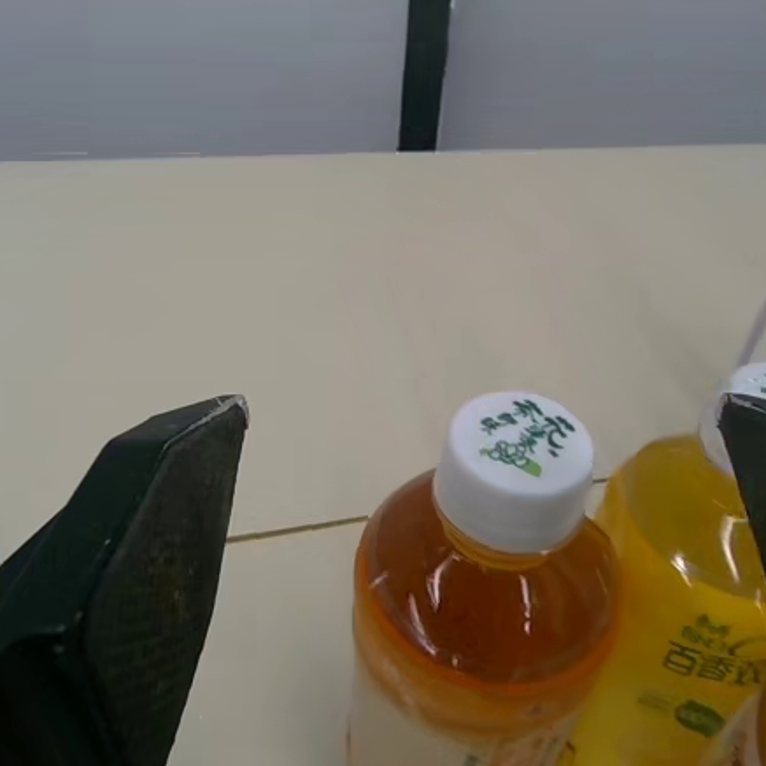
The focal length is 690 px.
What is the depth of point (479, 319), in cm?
42.2
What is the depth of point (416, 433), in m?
0.342
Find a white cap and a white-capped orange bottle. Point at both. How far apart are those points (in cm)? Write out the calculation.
White cap: at (512, 482), depth ≈ 12.4 cm
White-capped orange bottle: at (484, 570), depth ≈ 13.8 cm
Gap across the image ≈ 2.1 cm
Depth gap = 13.8 − 12.4 = 1.4 cm
Straight-line distance = √(gap across the image² + depth gap²) = √(2.1² + 1.4²) = 2.5 cm
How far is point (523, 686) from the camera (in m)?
0.136
